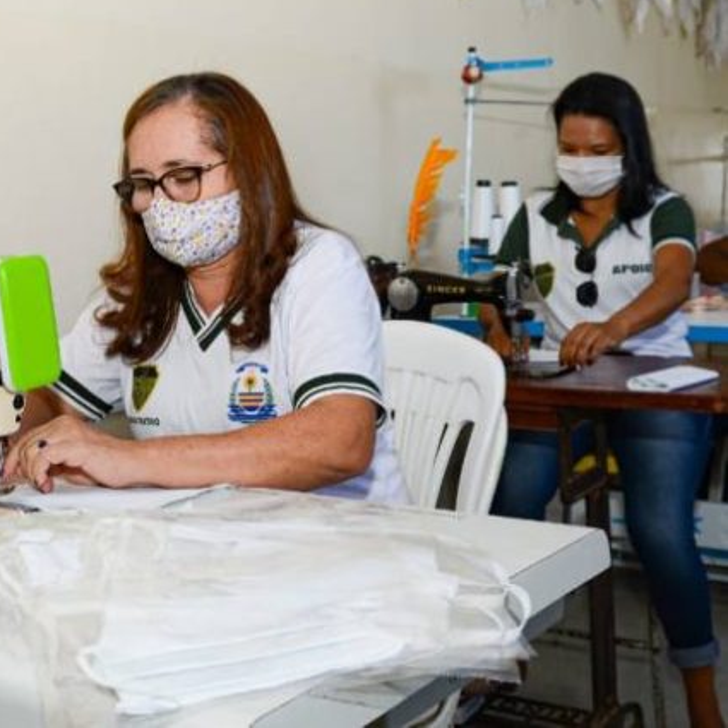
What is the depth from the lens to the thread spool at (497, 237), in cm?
365.0
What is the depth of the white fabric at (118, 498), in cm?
130.2
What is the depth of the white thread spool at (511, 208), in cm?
372.9
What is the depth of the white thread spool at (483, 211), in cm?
363.3
